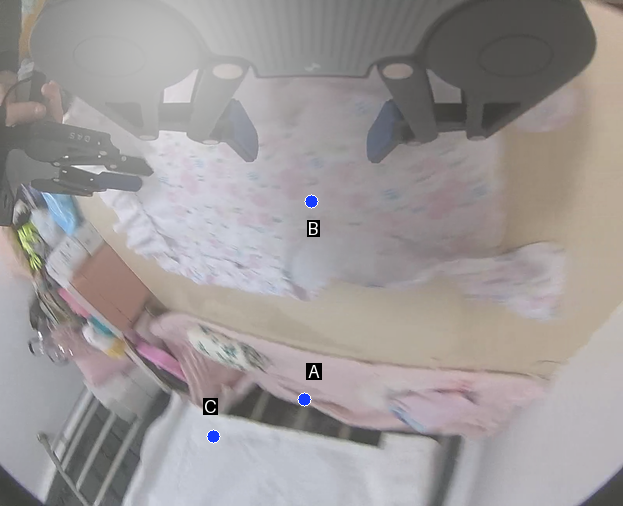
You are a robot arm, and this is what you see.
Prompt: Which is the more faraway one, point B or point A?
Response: point A

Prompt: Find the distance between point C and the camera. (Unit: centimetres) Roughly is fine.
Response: roughly 56 cm

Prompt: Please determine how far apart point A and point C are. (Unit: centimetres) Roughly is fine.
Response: roughly 27 cm

